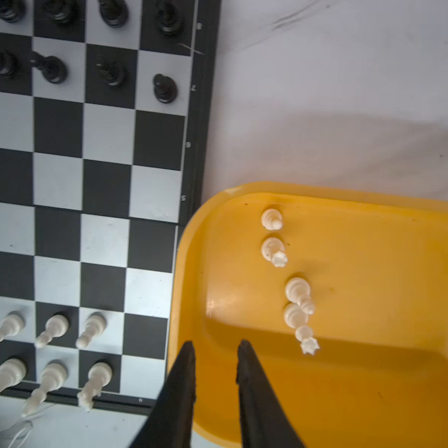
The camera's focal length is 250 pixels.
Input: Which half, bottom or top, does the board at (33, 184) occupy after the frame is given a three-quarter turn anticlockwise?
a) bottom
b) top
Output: b) top
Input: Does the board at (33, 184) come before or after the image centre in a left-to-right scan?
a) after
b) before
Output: b) before
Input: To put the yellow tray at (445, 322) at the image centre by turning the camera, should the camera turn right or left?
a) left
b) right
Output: b) right
